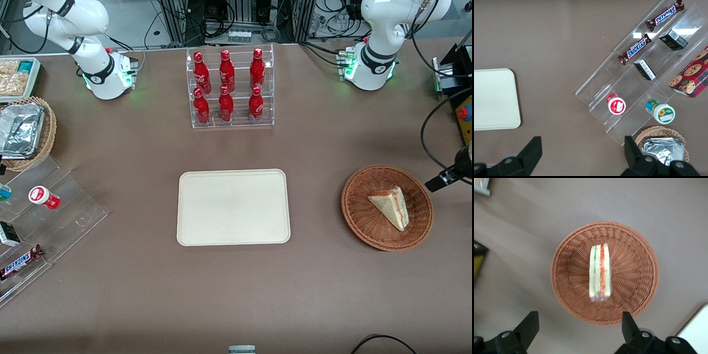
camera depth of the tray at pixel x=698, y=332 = 457 millimeters
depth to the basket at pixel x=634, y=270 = 415 millimeters
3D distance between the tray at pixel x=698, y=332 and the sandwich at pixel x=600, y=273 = 394 millimeters
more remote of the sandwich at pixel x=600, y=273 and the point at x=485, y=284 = the point at x=485, y=284
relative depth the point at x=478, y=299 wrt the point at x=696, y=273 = 70 millimeters
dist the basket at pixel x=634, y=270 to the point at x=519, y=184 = 413 millimeters
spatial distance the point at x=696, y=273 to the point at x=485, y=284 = 677 millimeters
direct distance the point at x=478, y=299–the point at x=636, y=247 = 550 millimeters
